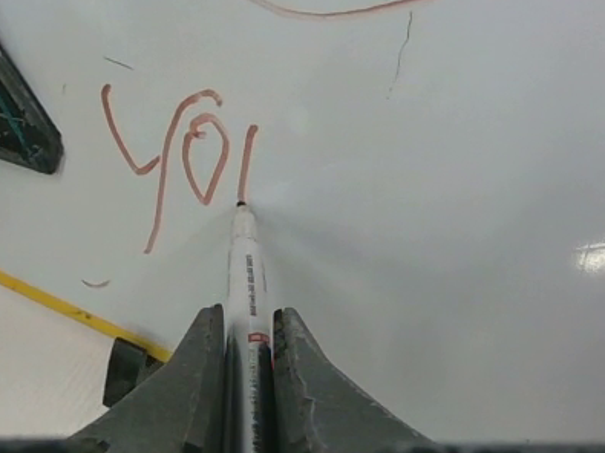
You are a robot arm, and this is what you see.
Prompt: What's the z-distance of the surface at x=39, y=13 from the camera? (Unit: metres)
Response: 0.219 metres

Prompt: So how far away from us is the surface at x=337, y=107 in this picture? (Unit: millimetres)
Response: 202 millimetres

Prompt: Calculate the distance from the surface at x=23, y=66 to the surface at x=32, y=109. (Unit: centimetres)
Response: 1.6 centimetres

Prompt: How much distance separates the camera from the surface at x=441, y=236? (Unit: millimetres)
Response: 207 millimetres

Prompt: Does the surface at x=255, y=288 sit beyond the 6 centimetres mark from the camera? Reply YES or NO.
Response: YES

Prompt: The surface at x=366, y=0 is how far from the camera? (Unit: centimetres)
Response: 18.8 centimetres

